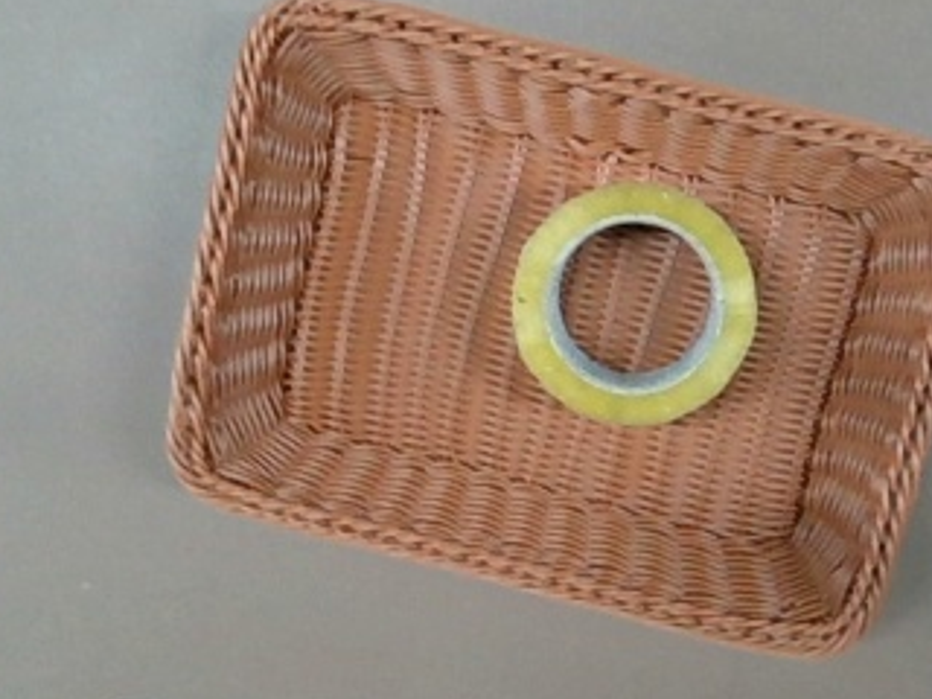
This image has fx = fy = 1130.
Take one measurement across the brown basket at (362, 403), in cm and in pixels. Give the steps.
Real size ≈ 24.4 cm
Opposite edges: (501, 580), (632, 67)
Size in the image = √((632 - 501)² + (580 - 67)²) = 529 px
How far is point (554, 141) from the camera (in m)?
0.564
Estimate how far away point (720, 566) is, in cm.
56.1
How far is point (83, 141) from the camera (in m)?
0.577
